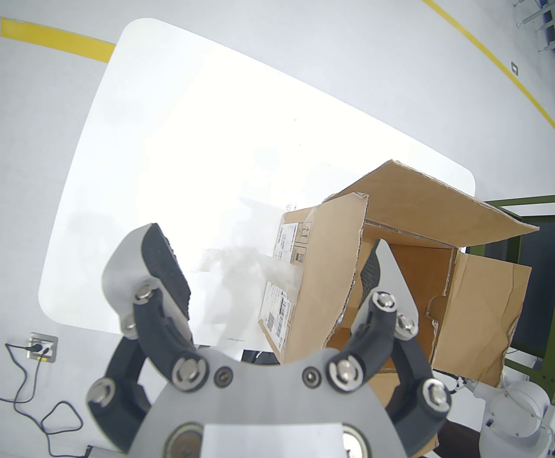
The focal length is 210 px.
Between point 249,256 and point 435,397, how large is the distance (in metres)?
0.38

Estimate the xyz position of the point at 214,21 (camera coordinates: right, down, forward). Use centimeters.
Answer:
(-28.4, -106.7, 98.4)

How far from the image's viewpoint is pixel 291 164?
0.45m

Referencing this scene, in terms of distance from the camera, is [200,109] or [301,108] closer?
[200,109]

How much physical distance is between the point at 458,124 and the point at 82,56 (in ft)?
7.85

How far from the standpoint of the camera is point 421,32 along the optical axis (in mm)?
1386

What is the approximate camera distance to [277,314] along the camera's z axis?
0.34m

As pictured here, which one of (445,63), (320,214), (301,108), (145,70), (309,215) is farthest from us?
(445,63)

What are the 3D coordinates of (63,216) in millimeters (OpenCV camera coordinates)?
(-355, -27, 334)

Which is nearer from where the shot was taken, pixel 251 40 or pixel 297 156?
pixel 297 156

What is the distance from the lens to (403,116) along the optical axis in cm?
133.7

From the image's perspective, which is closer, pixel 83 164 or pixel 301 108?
pixel 83 164

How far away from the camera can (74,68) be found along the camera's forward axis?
32.13 inches

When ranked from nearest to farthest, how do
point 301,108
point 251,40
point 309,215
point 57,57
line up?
point 309,215, point 301,108, point 57,57, point 251,40

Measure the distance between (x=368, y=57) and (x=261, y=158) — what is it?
4.654ft

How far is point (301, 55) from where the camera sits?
1.12 metres

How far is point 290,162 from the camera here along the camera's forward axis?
1.473ft

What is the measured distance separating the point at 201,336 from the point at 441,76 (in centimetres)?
224.3

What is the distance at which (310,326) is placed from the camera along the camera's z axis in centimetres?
22.4

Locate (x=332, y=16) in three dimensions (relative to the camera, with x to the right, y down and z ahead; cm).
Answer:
(38.0, -131.6, 117.4)

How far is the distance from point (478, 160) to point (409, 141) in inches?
67.65

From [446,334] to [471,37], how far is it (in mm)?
2709

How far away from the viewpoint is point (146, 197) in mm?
372
